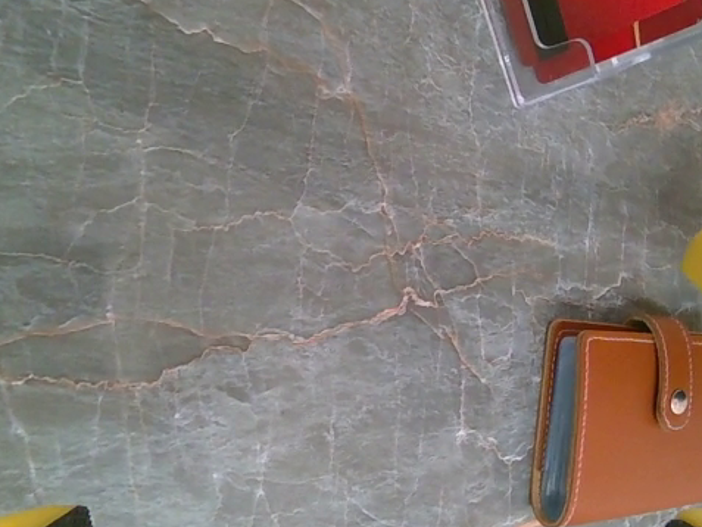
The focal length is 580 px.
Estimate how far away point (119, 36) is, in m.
0.142
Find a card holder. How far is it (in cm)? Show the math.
Position in the image: (643, 430)
Opposite edges: (635, 327), (635, 514)
Size in the image = 514 − 327 = 187 px
Physical size ≈ 7.3 cm
Distance from the camera = focal length × physical size / size in the image = 580 × 7.3 / 187 = 22.6 cm
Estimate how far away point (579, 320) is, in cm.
22.8
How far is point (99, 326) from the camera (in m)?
0.144
